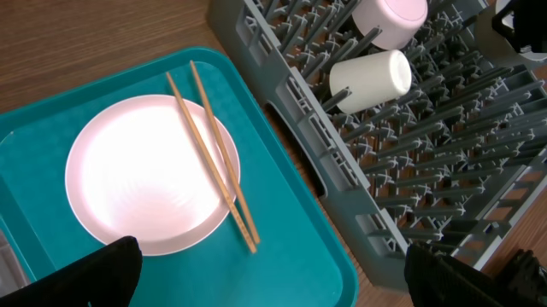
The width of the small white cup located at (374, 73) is 0.06 metres.
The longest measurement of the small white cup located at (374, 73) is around 0.10 metres.
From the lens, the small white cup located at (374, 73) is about 0.34 metres away.
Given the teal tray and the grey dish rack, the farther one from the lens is the grey dish rack.
